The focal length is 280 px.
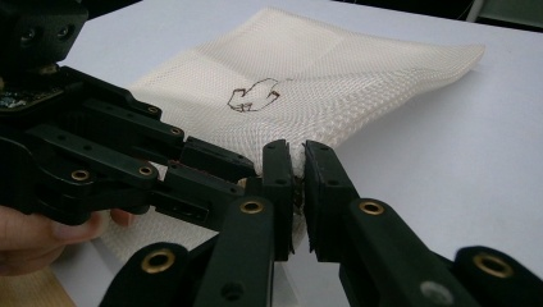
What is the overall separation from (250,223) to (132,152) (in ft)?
0.355

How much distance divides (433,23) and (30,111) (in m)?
0.432

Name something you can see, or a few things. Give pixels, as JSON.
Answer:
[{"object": "mesh bag", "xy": [332, 82]}]

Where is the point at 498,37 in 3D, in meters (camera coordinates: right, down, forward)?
(0.271, -0.139, 0.328)

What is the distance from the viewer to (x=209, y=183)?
10.0cm

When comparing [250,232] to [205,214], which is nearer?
[250,232]

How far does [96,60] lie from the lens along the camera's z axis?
1.187 ft

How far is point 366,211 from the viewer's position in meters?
0.068

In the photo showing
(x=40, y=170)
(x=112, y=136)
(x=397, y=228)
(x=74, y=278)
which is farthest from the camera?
(x=74, y=278)

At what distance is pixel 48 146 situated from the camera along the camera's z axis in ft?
0.350

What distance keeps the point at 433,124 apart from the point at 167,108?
0.244 meters

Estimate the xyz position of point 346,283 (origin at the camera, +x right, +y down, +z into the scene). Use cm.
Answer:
(2.0, 3.3, 7.1)

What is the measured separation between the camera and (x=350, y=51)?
12.90 inches

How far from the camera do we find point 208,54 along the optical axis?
0.343 m

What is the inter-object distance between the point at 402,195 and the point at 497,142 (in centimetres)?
9.9

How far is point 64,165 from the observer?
4.17 inches

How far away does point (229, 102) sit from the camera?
0.274 meters

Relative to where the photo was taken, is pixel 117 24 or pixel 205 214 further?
pixel 117 24
